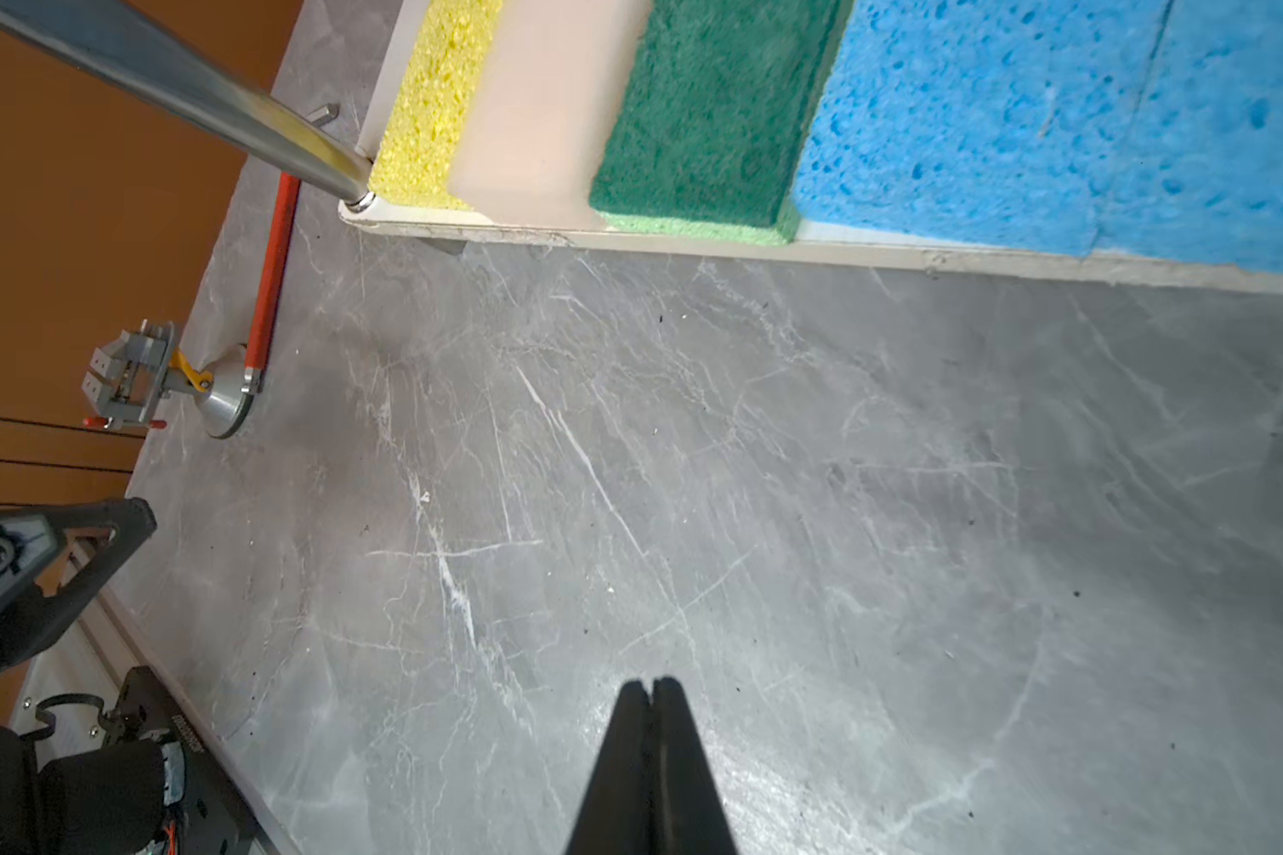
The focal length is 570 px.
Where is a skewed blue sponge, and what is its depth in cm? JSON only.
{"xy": [1011, 2], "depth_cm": 15.5}
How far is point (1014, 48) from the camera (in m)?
0.152
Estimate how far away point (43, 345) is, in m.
0.520
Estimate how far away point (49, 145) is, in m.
0.492
